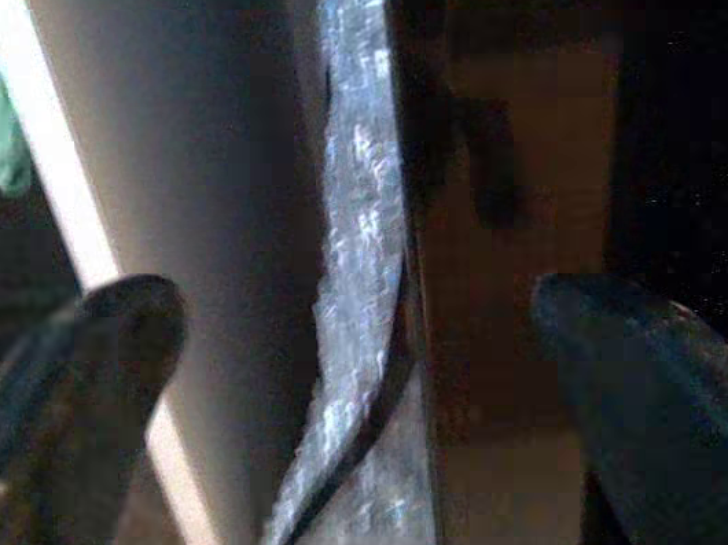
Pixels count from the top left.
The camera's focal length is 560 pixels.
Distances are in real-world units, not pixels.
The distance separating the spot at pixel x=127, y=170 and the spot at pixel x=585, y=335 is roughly 0.179 m.
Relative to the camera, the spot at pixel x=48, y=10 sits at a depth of 0.172 m.
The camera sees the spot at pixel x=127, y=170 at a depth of 0.206 m.
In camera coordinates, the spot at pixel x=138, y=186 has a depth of 0.212 m.
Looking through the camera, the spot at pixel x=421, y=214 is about 0.131 m away.
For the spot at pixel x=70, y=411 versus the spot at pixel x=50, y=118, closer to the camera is the spot at pixel x=70, y=411.
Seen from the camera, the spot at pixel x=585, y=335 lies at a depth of 0.087 m.
